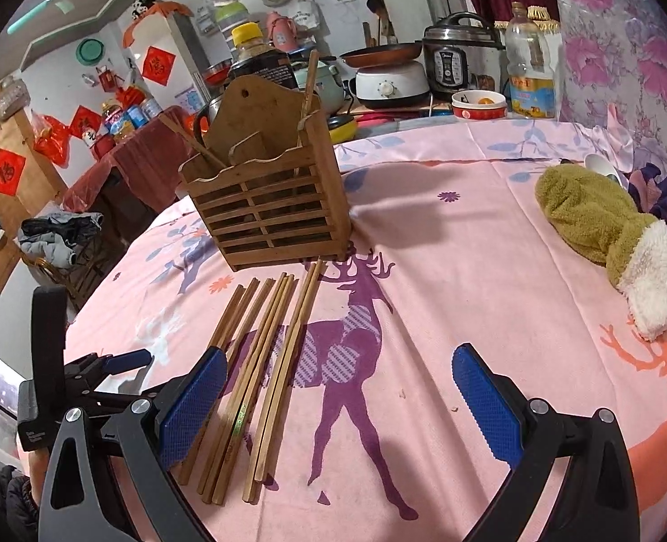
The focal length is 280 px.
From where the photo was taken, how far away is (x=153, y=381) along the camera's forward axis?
0.704 feet

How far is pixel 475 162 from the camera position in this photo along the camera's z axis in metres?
0.333

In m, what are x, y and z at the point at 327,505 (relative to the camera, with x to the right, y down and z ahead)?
(-0.004, 0.133, 0.115)

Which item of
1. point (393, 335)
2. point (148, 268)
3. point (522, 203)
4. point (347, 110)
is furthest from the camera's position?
point (347, 110)

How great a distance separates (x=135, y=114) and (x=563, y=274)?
85.65 inches

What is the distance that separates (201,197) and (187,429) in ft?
0.781

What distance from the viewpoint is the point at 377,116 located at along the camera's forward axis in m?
0.712

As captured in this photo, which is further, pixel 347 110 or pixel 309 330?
pixel 347 110

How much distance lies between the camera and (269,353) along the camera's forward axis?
211mm

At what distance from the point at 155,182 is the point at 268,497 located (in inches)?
75.32

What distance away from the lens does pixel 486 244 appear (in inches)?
8.75

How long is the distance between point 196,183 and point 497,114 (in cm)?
52.0

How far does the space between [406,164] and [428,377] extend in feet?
1.032

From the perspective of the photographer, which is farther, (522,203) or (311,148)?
(522,203)

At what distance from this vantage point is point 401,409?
14.8cm

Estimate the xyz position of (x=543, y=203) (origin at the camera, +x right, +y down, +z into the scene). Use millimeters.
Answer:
(189, -61, 192)

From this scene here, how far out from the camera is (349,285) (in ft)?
0.785

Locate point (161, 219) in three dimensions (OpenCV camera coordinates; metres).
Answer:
(-0.421, -0.125, 0.572)

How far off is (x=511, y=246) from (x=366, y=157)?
0.296m

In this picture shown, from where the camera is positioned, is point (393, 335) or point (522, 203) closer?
point (393, 335)

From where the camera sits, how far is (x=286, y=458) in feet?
0.472

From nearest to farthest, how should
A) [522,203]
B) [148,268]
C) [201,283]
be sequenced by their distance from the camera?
1. [522,203]
2. [201,283]
3. [148,268]

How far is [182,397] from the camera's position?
7.4 cm
